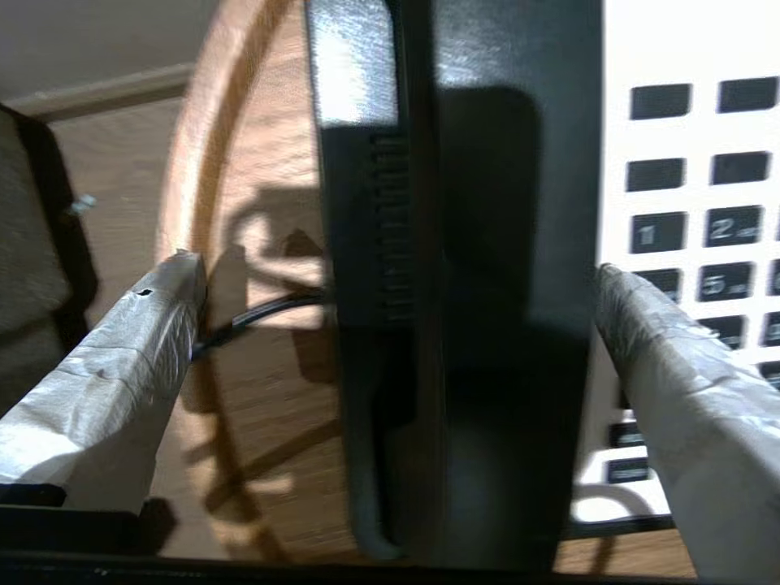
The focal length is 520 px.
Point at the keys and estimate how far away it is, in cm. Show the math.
Location: (747, 228)
Endpoints: (706, 228), (759, 224)
Size in the image = √((759 - 706)² + (228 - 224)²) = 53 px
Actual size ≈ 1.4 cm
Distance from the camera = focal length × actual size / size in the image = 520 × 1.4 / 53 = 13.7 cm
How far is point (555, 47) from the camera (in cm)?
11.2
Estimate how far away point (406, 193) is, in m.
0.128
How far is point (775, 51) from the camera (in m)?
0.123
